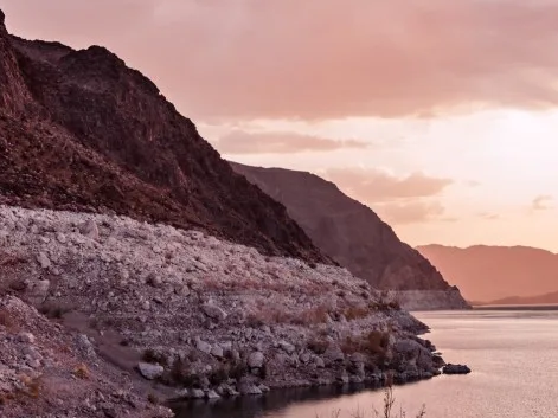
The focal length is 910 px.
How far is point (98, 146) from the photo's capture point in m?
81.2

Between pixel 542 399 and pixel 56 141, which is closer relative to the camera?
pixel 542 399

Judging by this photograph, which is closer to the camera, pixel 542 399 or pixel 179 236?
pixel 542 399

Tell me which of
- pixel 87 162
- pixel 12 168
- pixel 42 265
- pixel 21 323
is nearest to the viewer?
pixel 21 323

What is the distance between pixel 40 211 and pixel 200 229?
601 inches

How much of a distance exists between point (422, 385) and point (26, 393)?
23415mm

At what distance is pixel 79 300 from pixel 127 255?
18.9 ft

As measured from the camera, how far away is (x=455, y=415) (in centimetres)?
3400

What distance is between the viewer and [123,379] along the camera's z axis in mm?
37034

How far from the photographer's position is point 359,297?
202ft

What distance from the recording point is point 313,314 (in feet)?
172

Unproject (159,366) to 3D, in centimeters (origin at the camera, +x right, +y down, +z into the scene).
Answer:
(-494, 660, 3917)

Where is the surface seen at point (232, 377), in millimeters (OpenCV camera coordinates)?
(-2029, 7618, 41912)

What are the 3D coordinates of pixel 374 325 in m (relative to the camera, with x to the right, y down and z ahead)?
(6.09, 7.35, 57.39)

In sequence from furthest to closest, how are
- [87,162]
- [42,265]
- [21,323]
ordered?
1. [87,162]
2. [42,265]
3. [21,323]

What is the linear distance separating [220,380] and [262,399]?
85.6 inches

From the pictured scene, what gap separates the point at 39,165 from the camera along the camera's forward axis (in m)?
55.1

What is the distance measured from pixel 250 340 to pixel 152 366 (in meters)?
7.79

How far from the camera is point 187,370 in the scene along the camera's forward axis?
40.0 m

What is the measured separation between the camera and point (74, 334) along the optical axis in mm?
37828

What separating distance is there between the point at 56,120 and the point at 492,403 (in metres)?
54.4

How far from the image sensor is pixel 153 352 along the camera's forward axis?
3983cm

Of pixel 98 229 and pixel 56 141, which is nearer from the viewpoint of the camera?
pixel 98 229
